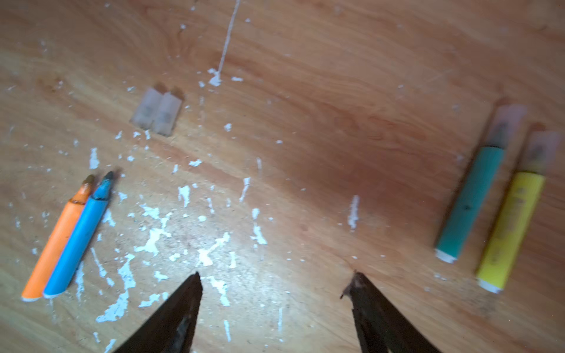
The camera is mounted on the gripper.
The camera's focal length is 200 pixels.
(1) Want the blue pen at (95,207) closer to the image centre? Push it from which side, right or left?
Options: left | right
Solution: left
(2) Were the orange pen at (61,238) exchanged with an item placed at the very middle of the picture, in which direction, left or right, would the orange pen at (61,238) be carried?
Options: left | right
Solution: right
(3) Would the claim 'the yellow pen at (487,276) sits to the left of the blue pen at (95,207) from the camera's view' be accurate?
Options: yes | no
Solution: no
(4) If rows were numbered upward starting from the bottom edge, which of the yellow pen at (487,276) or the blue pen at (95,207) would be in a lower-numbered row?
Options: the yellow pen | the blue pen
Solution: the yellow pen
(5) If I put my fingers on the left side of the orange pen at (61,238), from the camera's view, are they between the orange pen at (61,238) and the yellow pen at (487,276)?
Options: yes | no
Solution: no
